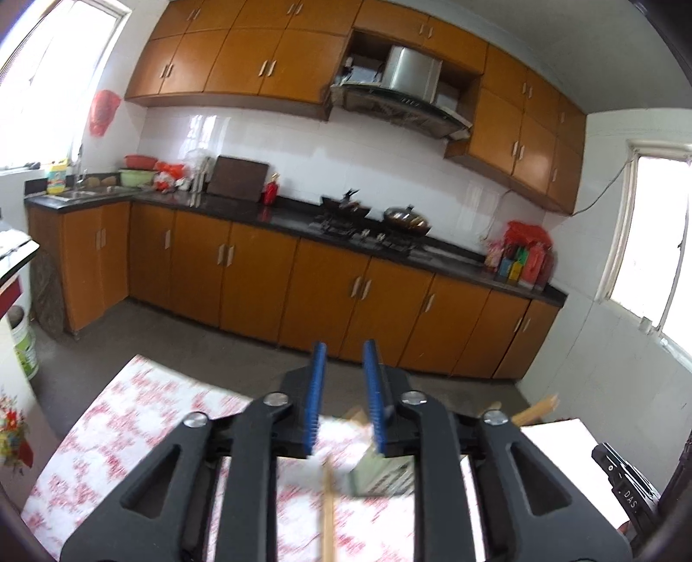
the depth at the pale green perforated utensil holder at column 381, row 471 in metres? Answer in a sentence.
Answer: The distance from the camera to the pale green perforated utensil holder at column 381, row 471 comes out to 0.26 meters.
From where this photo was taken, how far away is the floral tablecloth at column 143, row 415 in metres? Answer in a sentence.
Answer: Relative to the camera, the floral tablecloth at column 143, row 415 sits at a depth of 0.29 meters.
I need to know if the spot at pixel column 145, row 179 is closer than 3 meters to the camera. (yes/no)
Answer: Yes
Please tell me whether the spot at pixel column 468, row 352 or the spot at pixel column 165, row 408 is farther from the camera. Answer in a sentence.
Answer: Seen from the camera, of the spot at pixel column 468, row 352 and the spot at pixel column 165, row 408 the further one is the spot at pixel column 468, row 352.
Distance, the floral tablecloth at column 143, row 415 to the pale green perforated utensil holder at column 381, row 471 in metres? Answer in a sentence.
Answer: The straight-line distance between the floral tablecloth at column 143, row 415 and the pale green perforated utensil holder at column 381, row 471 is 0.37 meters.
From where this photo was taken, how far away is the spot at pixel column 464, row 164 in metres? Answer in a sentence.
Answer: Looking through the camera, the spot at pixel column 464, row 164 is about 1.70 meters away.
